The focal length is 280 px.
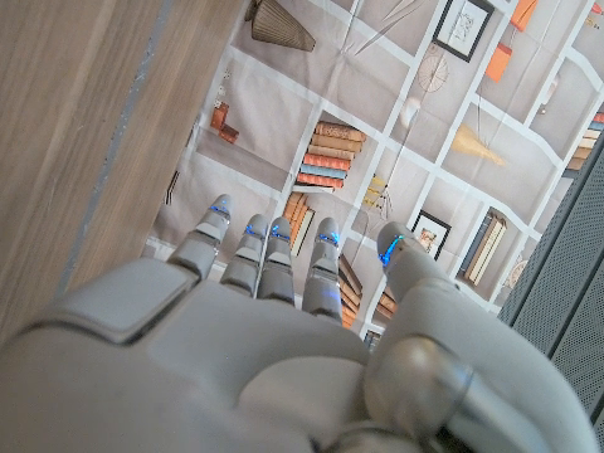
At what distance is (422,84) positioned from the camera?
575 mm

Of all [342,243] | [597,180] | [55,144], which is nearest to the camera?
[55,144]

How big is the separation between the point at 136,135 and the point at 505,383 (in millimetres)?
347

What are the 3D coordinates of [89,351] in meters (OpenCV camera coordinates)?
(-0.040, 0.022, 0.049)

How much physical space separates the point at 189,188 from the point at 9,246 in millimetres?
338

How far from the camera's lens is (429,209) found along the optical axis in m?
0.622

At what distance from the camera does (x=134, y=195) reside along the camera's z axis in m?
0.348

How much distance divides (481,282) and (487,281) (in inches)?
0.68

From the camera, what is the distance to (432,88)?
58.0 cm

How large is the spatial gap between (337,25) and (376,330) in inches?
22.54

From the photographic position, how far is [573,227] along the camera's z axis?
1.283 m

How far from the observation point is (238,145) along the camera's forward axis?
516 millimetres

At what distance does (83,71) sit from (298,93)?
39.2cm

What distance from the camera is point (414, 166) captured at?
1.964 ft

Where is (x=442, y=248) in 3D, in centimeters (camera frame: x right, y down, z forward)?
(30.9, 4.6, 64.1)

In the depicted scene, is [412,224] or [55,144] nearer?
[55,144]

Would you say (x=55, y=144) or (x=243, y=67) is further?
(x=243, y=67)

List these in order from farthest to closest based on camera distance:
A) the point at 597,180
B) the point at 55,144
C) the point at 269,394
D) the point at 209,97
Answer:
the point at 597,180 > the point at 209,97 > the point at 55,144 > the point at 269,394

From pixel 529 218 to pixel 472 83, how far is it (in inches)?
12.68

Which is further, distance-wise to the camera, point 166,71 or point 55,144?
point 166,71

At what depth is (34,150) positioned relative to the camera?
0.556ft

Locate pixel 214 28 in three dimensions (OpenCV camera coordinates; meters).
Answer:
(-0.130, -0.269, 0.409)

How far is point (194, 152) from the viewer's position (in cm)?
50.1
